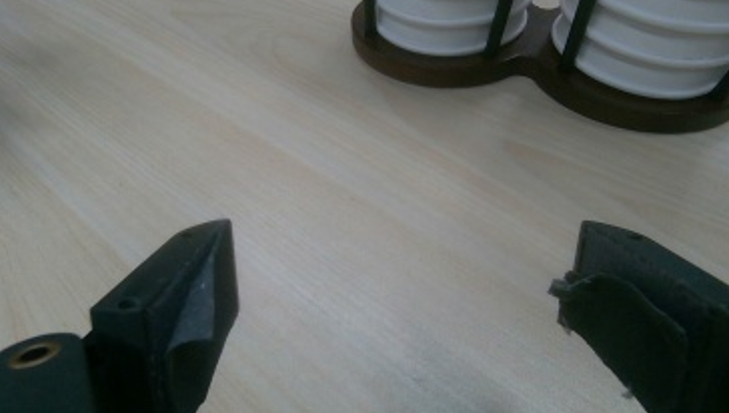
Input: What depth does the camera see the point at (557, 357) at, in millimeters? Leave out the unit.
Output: 138
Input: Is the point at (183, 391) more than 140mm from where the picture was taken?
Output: No.
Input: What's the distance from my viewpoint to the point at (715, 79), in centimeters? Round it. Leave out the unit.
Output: 19
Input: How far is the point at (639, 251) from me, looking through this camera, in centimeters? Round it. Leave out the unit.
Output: 8
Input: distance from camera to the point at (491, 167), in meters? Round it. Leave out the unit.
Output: 0.19
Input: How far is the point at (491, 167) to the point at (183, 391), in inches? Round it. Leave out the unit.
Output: 6
